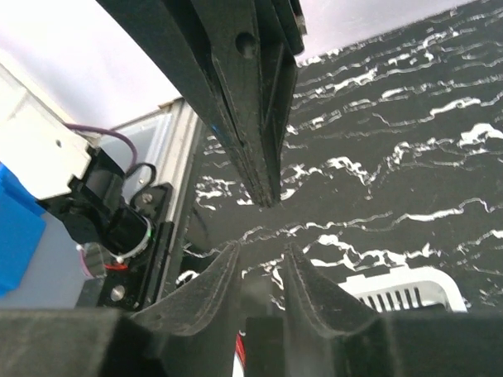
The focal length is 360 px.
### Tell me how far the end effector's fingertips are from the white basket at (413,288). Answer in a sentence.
The Euclidean distance from the gripper fingertips to the white basket is 18.5 centimetres.

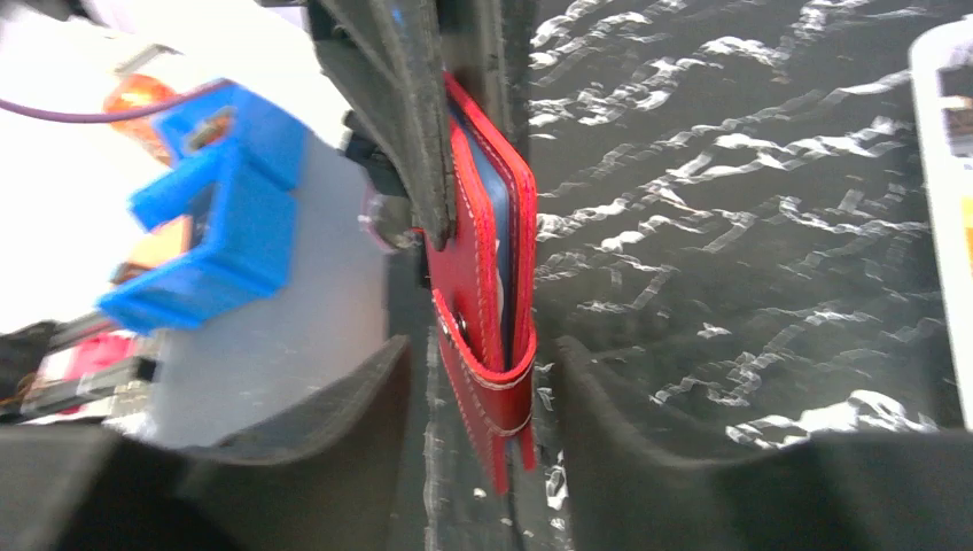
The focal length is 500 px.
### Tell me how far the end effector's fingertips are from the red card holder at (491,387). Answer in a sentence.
The Euclidean distance from the gripper fingertips to the red card holder is 3.9 centimetres.

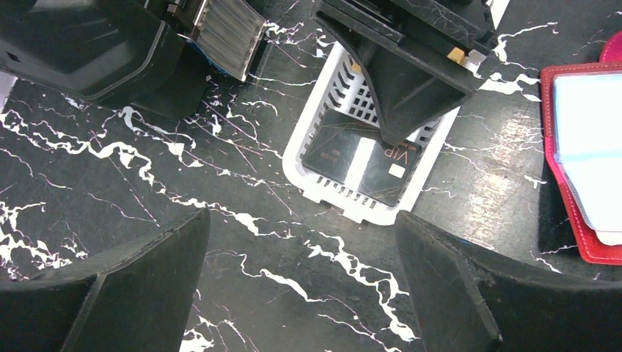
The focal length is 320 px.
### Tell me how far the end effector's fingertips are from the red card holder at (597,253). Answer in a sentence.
The Euclidean distance from the gripper fingertips to the red card holder at (597,253) is 20.2 centimetres.

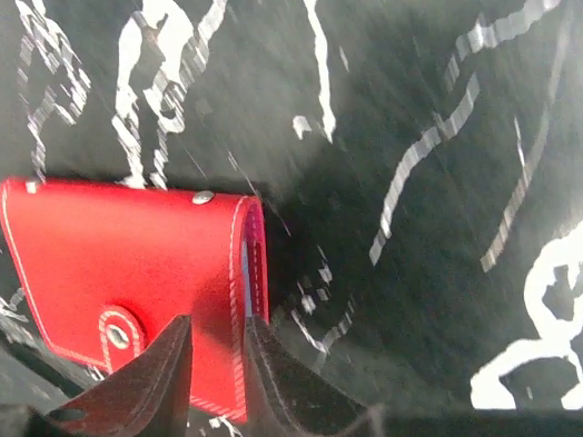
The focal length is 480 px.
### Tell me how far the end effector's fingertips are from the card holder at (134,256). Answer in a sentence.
The Euclidean distance from the gripper fingertips to the card holder is 3.7 centimetres.

